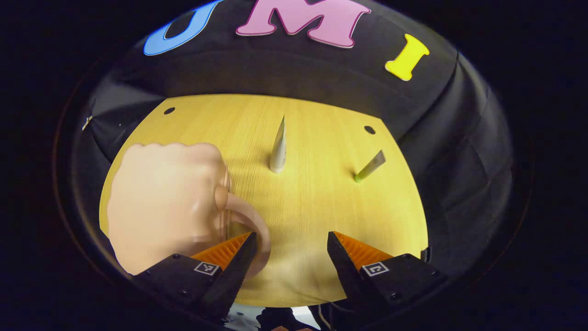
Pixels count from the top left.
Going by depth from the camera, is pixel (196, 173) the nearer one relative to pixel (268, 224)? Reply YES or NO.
YES
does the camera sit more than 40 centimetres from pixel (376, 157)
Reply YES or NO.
NO
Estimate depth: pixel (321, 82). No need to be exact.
I'd estimate 46 centimetres.
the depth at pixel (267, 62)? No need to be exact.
Roughly 37 centimetres.
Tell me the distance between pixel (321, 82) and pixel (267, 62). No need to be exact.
My estimate is 22 centimetres.
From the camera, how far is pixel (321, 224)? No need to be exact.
That's 29 centimetres.
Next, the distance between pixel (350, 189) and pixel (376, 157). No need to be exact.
~12 centimetres
